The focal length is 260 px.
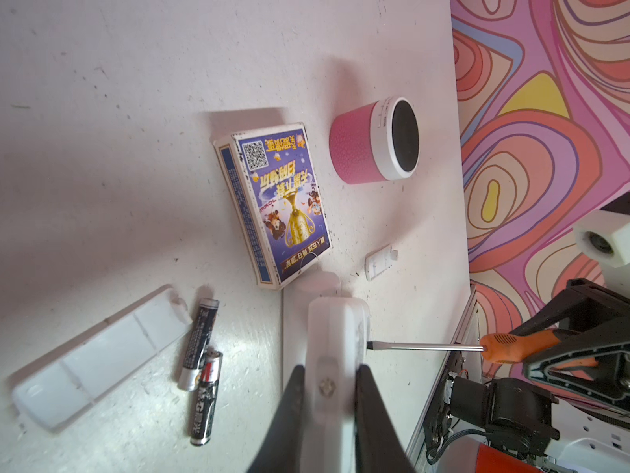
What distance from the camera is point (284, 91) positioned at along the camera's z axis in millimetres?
191

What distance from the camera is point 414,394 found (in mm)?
379

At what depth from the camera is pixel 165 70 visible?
5.27 inches

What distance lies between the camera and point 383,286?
1.005 feet

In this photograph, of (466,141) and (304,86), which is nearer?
(304,86)

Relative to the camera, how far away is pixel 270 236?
16.0 centimetres

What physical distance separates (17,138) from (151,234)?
0.174ft

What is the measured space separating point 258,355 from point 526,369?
0.673 feet

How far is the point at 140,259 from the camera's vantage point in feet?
0.42

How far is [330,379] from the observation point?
0.255 ft

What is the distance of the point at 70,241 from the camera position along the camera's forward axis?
0.11 m

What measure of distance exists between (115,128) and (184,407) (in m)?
0.13

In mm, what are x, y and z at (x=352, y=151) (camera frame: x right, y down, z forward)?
(32, -65, 214)

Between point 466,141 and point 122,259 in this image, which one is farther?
point 466,141

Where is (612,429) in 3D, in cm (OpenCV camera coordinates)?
(39.5, 23.9, 33.4)

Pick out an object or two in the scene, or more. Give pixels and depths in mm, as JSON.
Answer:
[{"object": "detached cover", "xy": [98, 360], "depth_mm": 117}]

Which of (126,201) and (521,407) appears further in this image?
(521,407)

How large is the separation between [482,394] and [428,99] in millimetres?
449
